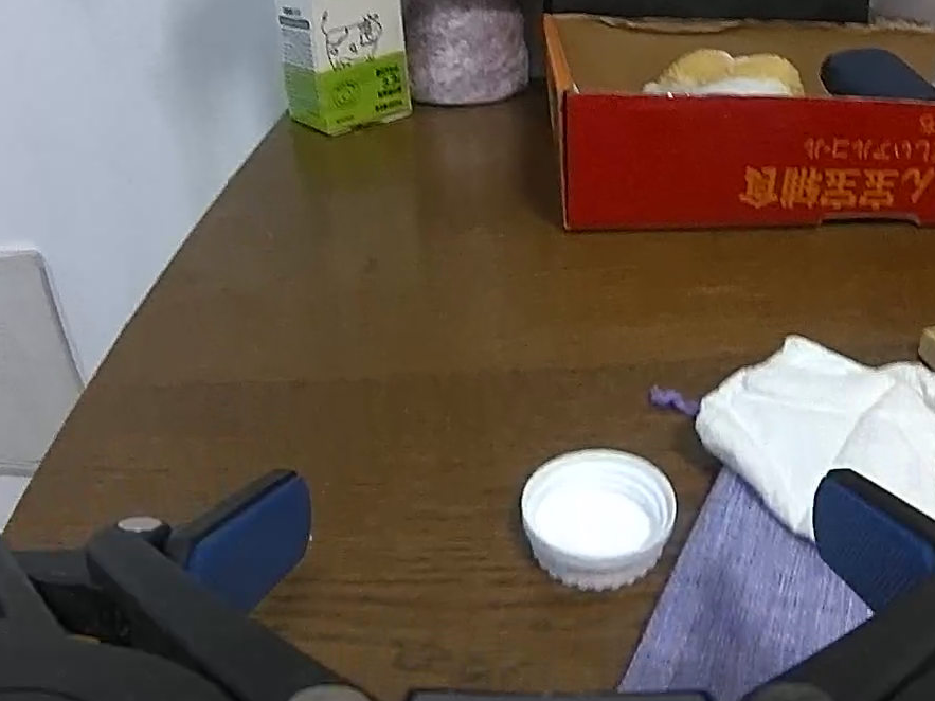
Taking the flat purple cloth at pixel <741, 609> as the fixed target, in which direction, right or left, must the white bottle cap at pixel <597, 517> travel within the frame? Answer: Right
Relative to the white bottle cap at pixel <597, 517>, which way is the red cardboard box at pixel <832, 167> in the photo: right or left? Answer: Right
Measured against the white bottle cap at pixel <597, 517>, does the crumpled white cloth at pixel <841, 434> sit left or right in the frame? Answer: Right
Hey, quick question: would the white bottle cap at pixel <597, 517> be narrow enough for the gripper if the fingers open to 0.03 meters? Answer: Nope
The flat purple cloth at pixel <741, 609> remains still. In the picture, must the red cardboard box at pixel <832, 167> travel down or up to get to it? Answer: Down
In the image, does the crumpled white cloth at pixel <841, 434> appear up or down from the red cardboard box at pixel <832, 167>? Answer: Down
